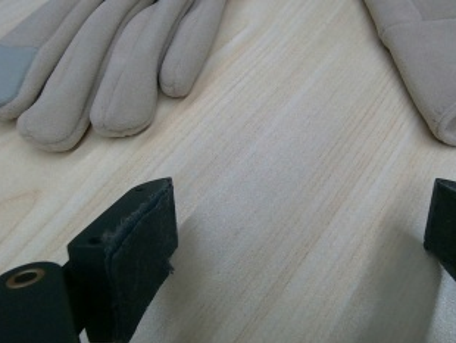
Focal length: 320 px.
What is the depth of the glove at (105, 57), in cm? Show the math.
Physical span ≈ 4.1 cm
Edge pixels: (74, 36), (157, 92)
Span in the image = √((157 − 74)² + (92 − 36)²) = 100 px
Distance from the camera = focal length × physical span / span in the image = 320 × 4.1 / 100 = 13.1 cm
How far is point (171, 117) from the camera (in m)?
0.128
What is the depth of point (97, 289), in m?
0.061
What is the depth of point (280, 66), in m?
0.142
